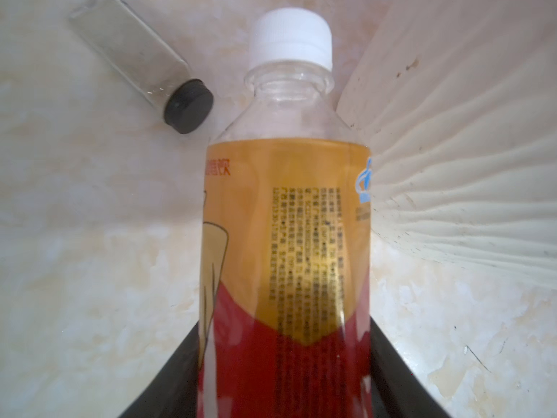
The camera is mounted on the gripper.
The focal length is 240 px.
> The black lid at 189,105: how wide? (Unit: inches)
1.2 in.
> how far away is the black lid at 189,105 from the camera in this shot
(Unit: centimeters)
18.5 cm.
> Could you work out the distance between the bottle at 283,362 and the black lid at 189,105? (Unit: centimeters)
17.4 cm.
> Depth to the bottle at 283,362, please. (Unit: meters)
0.065 m.
